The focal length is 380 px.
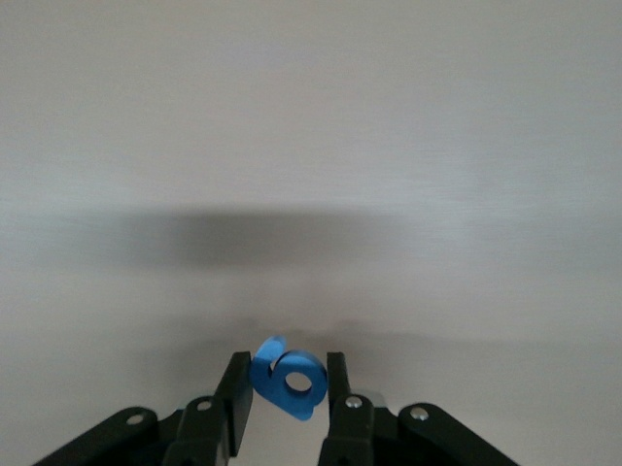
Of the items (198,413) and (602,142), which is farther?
(602,142)

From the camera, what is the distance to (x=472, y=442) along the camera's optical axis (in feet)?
0.313

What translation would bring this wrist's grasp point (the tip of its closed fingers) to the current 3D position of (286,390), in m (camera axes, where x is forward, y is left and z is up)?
(-0.020, 0.000, 0.000)

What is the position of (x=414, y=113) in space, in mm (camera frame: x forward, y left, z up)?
(182, -49, 59)

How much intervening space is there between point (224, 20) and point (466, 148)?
0.134 meters

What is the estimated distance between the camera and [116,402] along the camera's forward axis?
19.5 cm

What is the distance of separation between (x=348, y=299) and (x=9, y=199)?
0.182 metres

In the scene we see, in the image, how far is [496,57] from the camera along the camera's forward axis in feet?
0.586

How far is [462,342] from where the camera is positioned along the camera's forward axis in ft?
0.612

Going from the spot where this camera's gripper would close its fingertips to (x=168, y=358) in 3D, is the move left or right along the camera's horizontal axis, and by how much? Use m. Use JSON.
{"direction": "left", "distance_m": 0.064}

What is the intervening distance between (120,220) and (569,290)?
226mm

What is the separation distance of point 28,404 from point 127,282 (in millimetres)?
86

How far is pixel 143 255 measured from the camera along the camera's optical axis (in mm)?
191

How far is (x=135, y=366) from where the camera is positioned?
0.638ft

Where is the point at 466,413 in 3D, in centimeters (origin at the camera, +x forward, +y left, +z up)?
(18.8, -7.7, -9.0)

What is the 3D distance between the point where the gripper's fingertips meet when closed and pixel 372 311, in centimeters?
5.2

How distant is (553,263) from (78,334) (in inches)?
9.58

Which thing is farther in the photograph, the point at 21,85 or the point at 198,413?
the point at 21,85

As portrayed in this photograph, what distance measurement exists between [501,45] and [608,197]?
0.090 metres

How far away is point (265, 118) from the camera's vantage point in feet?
0.608

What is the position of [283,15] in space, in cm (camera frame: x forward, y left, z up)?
(18.2, 1.5, 10.7)

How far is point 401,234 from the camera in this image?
185mm

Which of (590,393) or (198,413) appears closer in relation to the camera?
(198,413)

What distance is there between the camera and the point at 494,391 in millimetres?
187

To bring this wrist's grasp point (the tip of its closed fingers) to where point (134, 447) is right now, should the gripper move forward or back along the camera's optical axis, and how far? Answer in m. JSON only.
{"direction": "back", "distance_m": 0.062}
